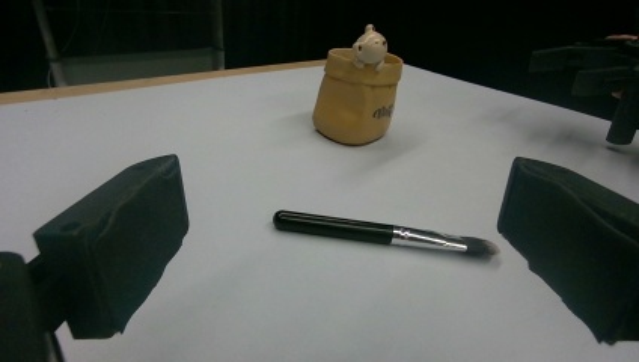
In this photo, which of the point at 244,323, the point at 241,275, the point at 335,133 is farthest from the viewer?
the point at 335,133

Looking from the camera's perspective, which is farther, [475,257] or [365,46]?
[365,46]

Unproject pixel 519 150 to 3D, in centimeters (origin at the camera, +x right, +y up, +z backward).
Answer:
(23.0, 3.6, -37.4)

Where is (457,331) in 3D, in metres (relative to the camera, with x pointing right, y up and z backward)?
(0.068, -0.074, -0.160)

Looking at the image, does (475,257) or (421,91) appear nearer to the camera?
(475,257)

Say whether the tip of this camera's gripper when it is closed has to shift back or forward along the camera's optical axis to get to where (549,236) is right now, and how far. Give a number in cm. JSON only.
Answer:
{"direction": "back", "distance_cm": 3.9}

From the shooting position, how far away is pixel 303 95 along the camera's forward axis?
1.474 ft

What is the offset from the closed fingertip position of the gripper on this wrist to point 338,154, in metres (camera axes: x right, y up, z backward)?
(0.008, 0.027, -0.198)

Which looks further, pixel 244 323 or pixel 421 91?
pixel 421 91

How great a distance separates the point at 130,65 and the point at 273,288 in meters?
1.762

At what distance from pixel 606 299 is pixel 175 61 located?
6.540 ft

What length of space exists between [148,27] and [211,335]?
1.826 meters

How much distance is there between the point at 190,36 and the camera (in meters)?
1.769

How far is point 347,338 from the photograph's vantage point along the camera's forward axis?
0.492 ft

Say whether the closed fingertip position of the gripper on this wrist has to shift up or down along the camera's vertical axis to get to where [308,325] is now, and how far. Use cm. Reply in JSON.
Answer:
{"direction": "down", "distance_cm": 6.6}

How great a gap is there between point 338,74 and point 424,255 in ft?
0.588

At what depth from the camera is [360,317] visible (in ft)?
0.526

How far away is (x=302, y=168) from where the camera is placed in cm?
27.9

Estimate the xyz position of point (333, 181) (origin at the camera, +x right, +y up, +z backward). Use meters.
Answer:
(0.011, 0.000, -0.266)

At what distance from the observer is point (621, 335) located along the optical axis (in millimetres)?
60

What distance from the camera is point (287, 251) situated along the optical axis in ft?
0.636

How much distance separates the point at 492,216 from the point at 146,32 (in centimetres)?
181.1

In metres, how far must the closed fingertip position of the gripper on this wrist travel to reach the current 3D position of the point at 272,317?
0.083

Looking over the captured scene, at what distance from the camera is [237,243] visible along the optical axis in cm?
19.4

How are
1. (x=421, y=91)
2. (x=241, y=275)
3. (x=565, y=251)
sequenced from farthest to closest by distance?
(x=421, y=91)
(x=241, y=275)
(x=565, y=251)

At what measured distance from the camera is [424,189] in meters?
0.274
